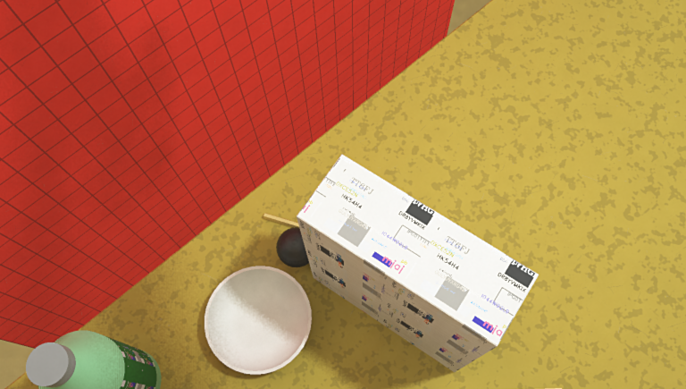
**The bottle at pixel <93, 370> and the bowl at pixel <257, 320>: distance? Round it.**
18 centimeters

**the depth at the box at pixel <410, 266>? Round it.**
45 centimeters

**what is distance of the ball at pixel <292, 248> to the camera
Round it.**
62 centimeters

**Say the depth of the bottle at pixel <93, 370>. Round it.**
49 centimeters

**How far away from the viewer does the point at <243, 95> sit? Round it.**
116 centimeters

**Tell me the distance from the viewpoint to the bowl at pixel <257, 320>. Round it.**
64 centimeters

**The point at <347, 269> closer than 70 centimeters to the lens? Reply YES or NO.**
YES

